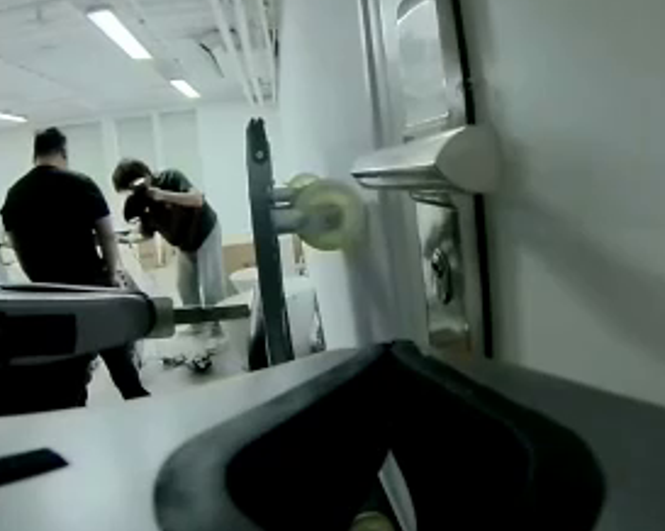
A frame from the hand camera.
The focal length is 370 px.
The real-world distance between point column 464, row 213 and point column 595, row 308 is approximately 9.0 centimetres.
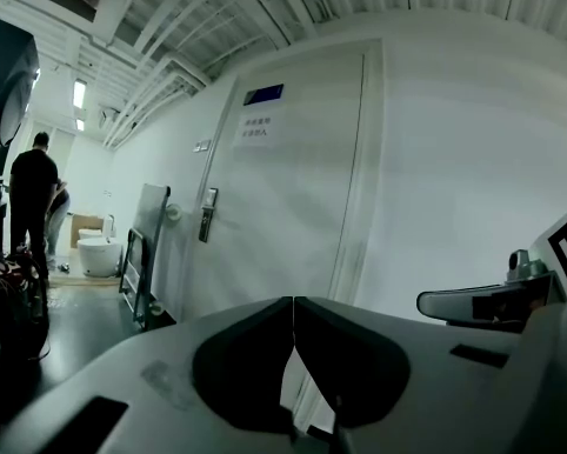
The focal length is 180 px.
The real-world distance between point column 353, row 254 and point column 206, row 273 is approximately 81.7 centimetres.
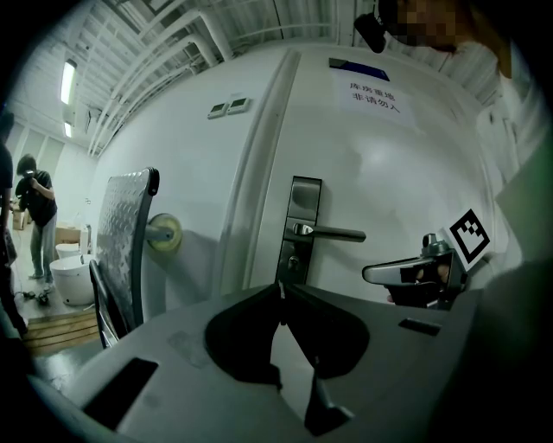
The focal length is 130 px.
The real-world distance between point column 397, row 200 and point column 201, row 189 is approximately 57.0 centimetres.
